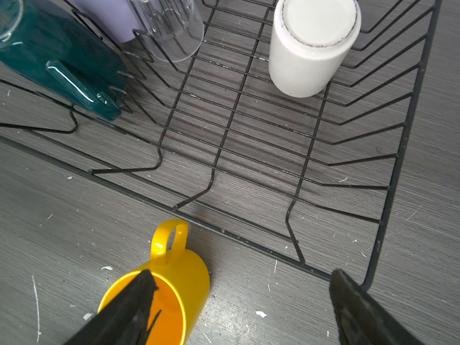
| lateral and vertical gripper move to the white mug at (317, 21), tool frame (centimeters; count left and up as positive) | (-7, 11) |
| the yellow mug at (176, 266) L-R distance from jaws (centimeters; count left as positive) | 6 |
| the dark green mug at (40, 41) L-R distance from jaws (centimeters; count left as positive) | 18 |
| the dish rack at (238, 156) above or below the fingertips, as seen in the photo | above |
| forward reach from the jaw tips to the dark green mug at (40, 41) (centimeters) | 16 |
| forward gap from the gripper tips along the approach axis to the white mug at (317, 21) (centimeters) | 17 |
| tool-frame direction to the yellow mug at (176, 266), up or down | down |
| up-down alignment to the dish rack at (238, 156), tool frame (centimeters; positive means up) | -4 |
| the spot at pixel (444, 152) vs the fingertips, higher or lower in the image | higher |
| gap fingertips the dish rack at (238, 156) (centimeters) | 20 |
